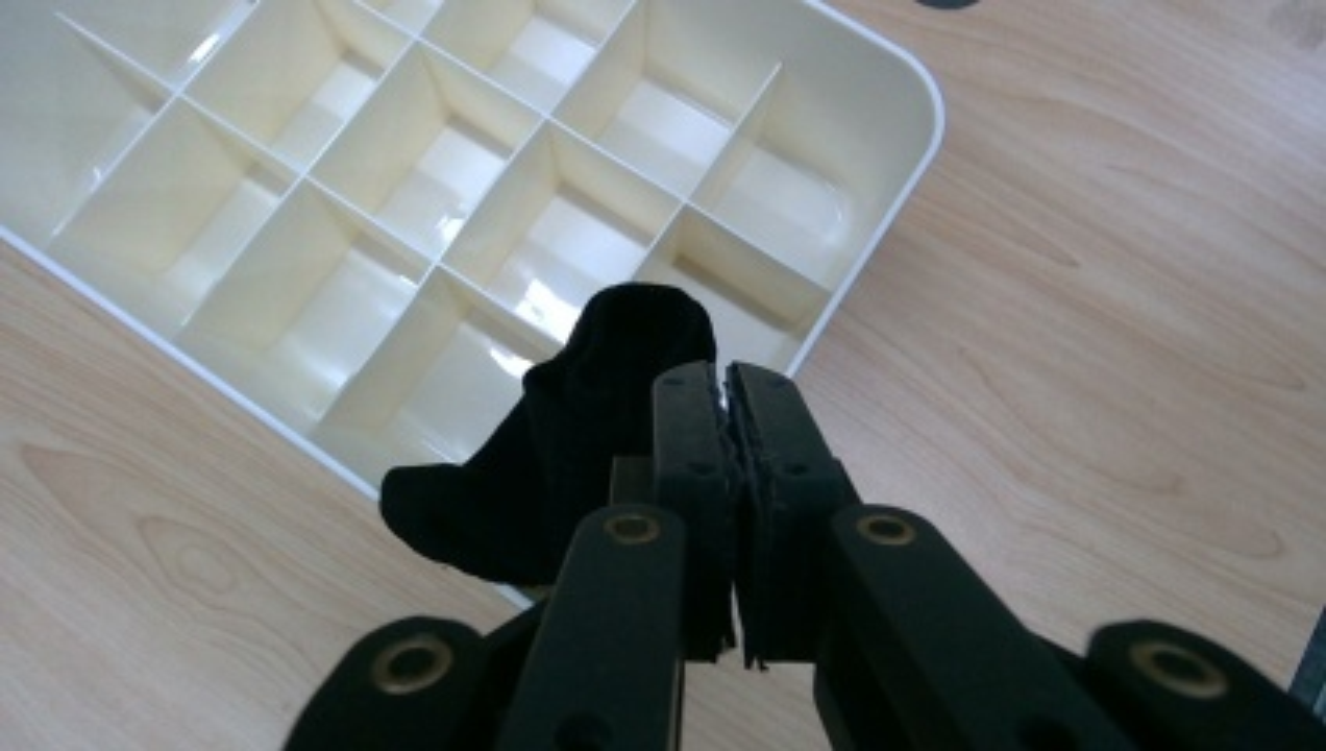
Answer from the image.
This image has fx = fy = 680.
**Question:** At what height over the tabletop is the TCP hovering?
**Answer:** 15.2 cm.

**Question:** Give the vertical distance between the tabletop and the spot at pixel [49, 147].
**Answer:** 2.5 cm.

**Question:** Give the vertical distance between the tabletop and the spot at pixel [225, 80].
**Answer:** 3.9 cm.

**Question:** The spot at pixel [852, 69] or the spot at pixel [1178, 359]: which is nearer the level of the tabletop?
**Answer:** The spot at pixel [1178, 359].

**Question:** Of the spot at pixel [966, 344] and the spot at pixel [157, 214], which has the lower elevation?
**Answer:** The spot at pixel [966, 344].

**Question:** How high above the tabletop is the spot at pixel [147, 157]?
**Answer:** 4.2 cm.

